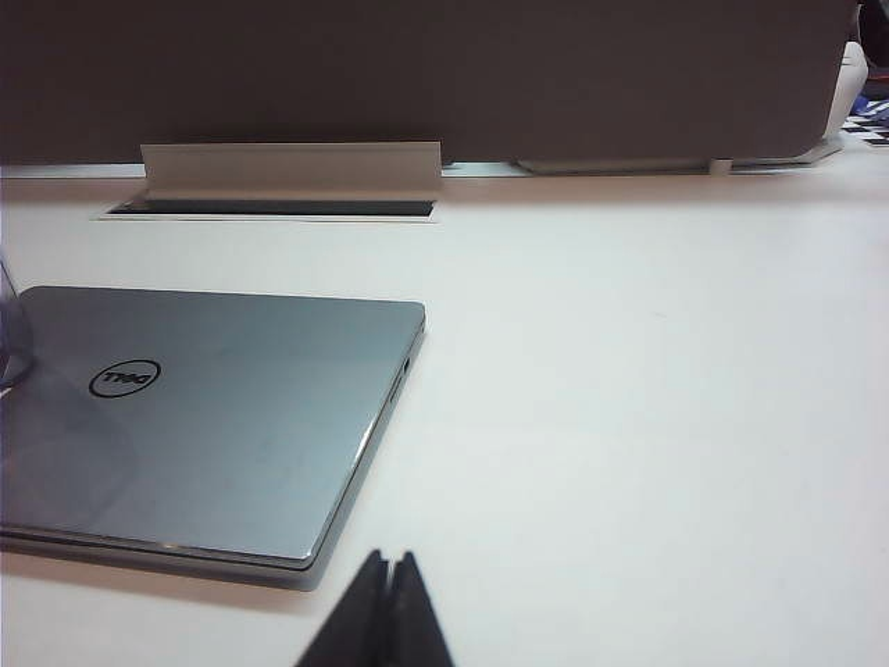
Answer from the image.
How far forward is the oval logo @ (x=125, y=378), measured from the fingertips along where the gripper points? Reply in plain English.
Only counting the approach direction, the oval logo @ (x=125, y=378) is forward of the fingertip plane by 248 millimeters.
Side of the oval logo @ (x=125, y=378) with respect to the end effector: left or right? Reply in plain English.
Horizontally, the oval logo @ (x=125, y=378) is offset from the gripper to the left.
